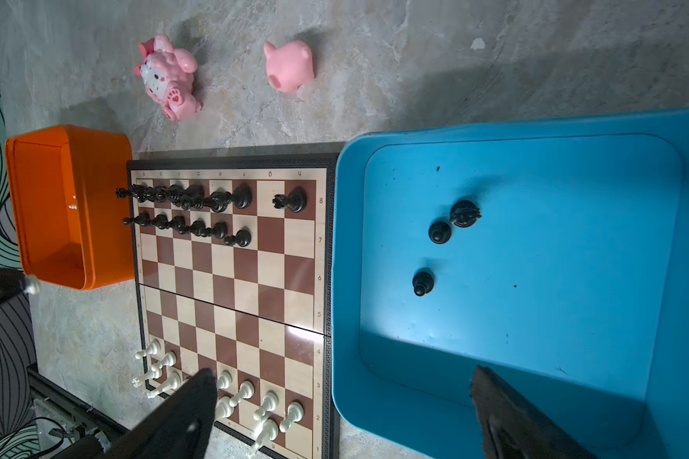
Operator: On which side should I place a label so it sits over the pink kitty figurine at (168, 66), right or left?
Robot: left
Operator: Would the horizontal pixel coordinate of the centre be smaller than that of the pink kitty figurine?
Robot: no
